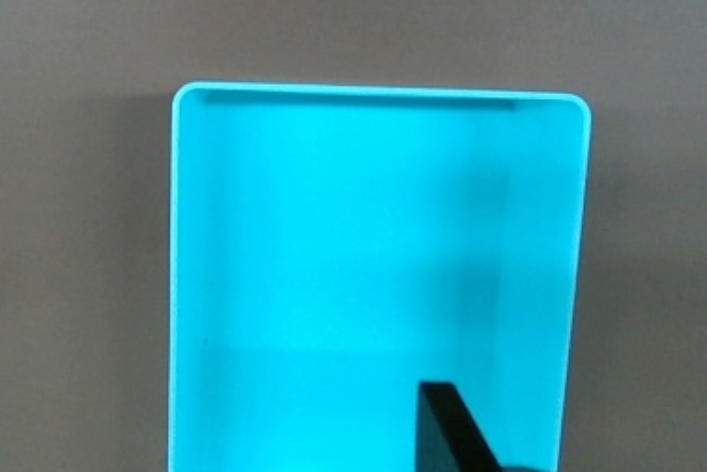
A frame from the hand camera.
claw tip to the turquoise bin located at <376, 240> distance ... 37.5 centimeters
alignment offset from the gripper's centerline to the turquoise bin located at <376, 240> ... right: 10.0 centimeters, down: 6.0 centimeters
